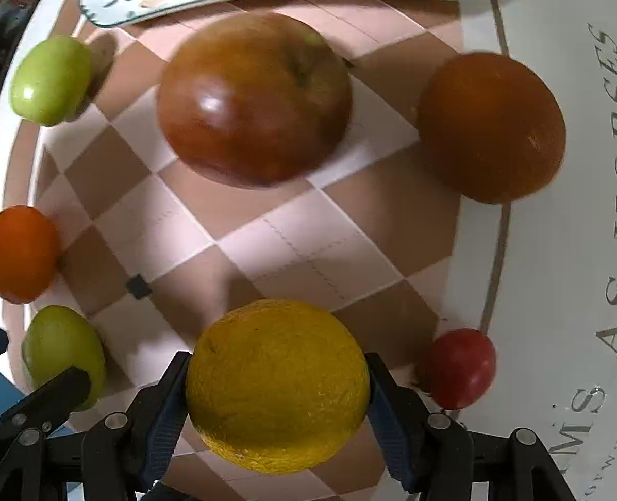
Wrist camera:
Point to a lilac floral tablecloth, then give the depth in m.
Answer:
Not in view
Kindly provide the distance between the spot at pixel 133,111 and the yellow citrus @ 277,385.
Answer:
About 0.162 metres
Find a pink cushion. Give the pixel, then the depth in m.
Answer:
Not visible
